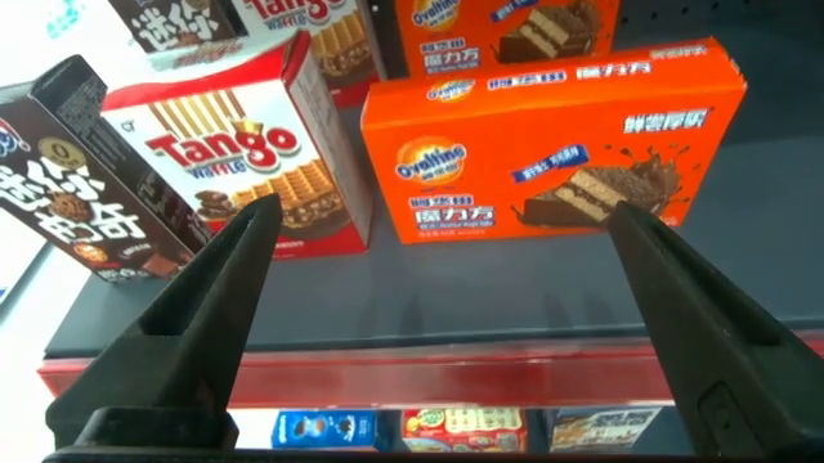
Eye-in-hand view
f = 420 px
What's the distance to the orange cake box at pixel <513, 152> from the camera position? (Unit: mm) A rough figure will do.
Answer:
213
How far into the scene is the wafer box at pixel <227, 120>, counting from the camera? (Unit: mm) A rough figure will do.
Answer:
198
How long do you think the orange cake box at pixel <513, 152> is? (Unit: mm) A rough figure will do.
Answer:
170
